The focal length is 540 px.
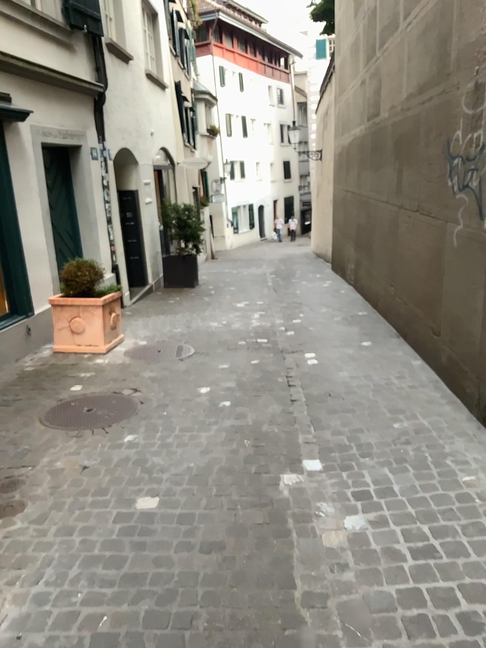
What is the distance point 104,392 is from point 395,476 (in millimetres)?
2406

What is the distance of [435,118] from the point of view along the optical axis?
4215mm

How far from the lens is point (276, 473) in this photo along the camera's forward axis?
9.63 ft

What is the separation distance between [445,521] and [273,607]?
914 mm

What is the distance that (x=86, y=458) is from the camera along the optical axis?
3176 mm

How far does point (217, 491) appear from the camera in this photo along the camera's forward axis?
9.09 ft

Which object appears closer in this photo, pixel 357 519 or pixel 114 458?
pixel 357 519

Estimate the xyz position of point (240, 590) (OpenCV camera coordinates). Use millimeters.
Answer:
(-13, 1021, 2076)

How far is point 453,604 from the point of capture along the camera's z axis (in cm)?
196

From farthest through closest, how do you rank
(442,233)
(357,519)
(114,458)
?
(442,233), (114,458), (357,519)

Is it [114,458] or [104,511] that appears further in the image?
[114,458]

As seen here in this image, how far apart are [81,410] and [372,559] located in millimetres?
2431

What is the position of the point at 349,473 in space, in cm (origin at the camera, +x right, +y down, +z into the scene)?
(56, 80, 289)

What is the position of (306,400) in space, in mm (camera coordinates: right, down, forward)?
(454, 568, 3969)

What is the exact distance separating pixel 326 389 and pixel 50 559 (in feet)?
7.88

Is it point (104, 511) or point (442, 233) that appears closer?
point (104, 511)

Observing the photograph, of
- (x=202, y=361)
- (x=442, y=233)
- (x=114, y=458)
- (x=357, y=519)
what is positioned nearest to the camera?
(x=357, y=519)

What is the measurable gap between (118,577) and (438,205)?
3.43 meters

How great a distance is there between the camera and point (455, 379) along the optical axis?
3.78 metres

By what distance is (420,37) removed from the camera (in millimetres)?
4555

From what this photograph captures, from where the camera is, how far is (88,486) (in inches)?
112

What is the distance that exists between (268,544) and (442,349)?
224 cm

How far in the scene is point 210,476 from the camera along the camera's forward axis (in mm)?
2926
